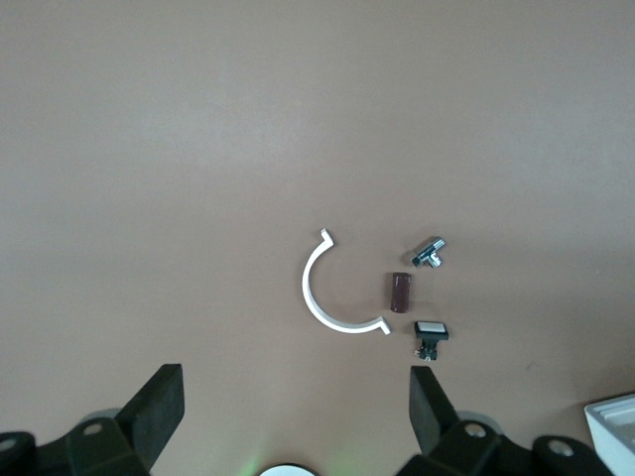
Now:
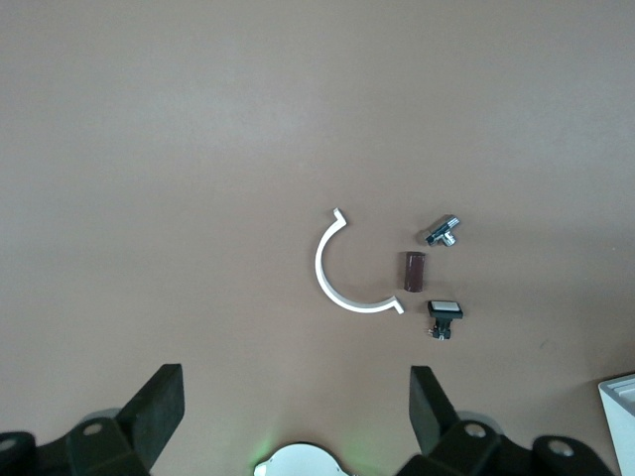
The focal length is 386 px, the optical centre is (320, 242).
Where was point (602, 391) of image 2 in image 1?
[588, 414]
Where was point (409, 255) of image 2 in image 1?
[395, 276]
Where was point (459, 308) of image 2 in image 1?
[445, 330]
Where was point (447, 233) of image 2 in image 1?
[433, 255]
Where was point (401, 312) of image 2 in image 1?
[387, 333]
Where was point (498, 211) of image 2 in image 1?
[483, 234]
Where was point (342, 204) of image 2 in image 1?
[330, 225]
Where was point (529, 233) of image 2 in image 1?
[514, 255]
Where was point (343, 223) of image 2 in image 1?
[330, 244]
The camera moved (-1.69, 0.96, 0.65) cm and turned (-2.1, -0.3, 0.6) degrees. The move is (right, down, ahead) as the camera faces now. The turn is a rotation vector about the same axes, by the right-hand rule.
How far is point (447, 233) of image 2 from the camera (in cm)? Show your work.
In image 1: (433, 255)
Lens distortion: small
With the camera's turn undone = (433, 255) rotated by (2.1, 0.3, -0.6) degrees = (435, 240)
Shift in x = 435 − 447 = -12 px
Pixels from centre = 435 − 320 = 115 px
Depth = (focal length × move right − pixels from centre × move ahead) / shift = (386 × (-1.69) − 115 × 0.65) / (-12) = (-652.34 − 74.75) / (-12) = -727.09 / (-12) = 60.6 cm
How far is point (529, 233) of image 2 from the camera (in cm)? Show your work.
In image 1: (514, 255)
Lens distortion: small
With the camera's turn undone = (514, 255) rotated by (2.1, 0.3, -0.6) degrees = (516, 239)
Shift in x = 516 − 529 = -13 px
Pixels from centre = 516 − 320 = 196 px
Depth = (focal length × move right − pixels from centre × move ahead) / shift = (386 × (-1.69) − 196 × 0.65) / (-13) = (-652.34 − 127.4) / (-13) = -779.74 / (-13) = 60.0 cm
